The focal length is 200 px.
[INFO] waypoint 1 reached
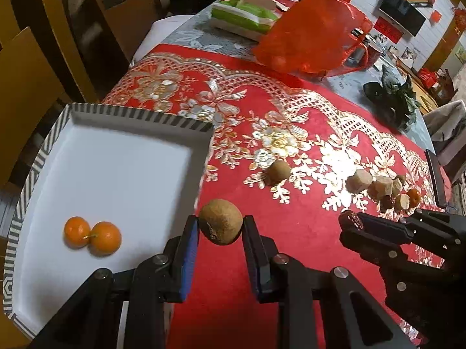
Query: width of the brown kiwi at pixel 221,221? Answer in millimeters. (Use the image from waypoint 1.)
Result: Roughly 27 mm.
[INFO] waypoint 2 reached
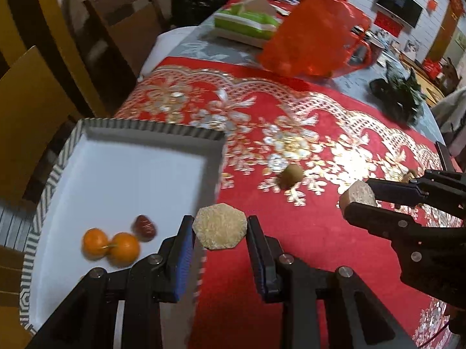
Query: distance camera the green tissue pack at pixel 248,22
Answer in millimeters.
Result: Roughly 353 mm.
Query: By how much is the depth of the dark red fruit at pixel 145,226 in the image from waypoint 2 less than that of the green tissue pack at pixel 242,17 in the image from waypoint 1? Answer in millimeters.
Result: 151 mm.
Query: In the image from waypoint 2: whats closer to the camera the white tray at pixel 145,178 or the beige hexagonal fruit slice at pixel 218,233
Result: The beige hexagonal fruit slice.
